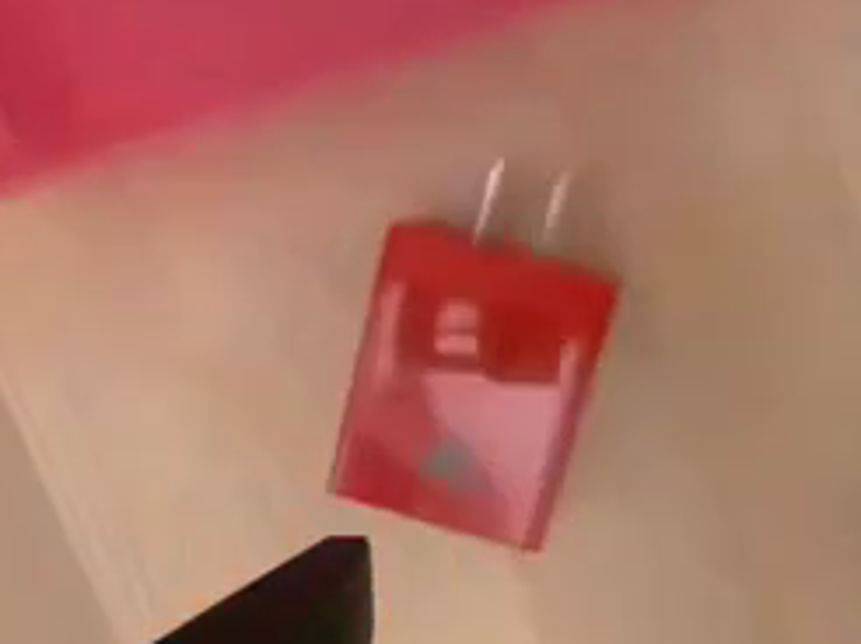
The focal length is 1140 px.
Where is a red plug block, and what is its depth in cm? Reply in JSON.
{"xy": [491, 313], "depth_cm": 21.9}
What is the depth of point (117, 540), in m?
0.26
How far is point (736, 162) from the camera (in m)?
0.23
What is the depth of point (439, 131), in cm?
23.2
